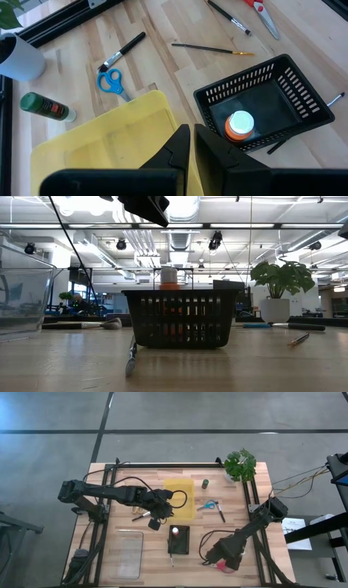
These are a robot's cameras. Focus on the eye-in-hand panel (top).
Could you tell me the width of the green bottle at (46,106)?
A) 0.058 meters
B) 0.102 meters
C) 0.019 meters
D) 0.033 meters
D

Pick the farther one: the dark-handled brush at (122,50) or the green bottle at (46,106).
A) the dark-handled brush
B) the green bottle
A

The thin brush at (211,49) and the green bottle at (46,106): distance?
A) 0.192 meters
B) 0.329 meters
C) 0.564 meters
B

